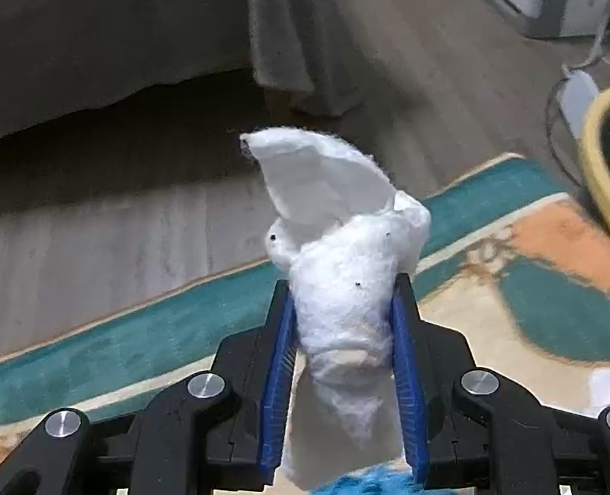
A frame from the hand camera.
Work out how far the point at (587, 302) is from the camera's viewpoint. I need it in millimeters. Close to 273 millimeters.
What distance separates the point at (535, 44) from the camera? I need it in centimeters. That's 88.3 centimeters.
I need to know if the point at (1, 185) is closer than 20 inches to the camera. No.
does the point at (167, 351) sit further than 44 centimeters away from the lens No.
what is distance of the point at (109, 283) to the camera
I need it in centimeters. The depth is 61.1 centimeters.
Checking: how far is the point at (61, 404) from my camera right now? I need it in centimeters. I'd estimate 26.4 centimeters.
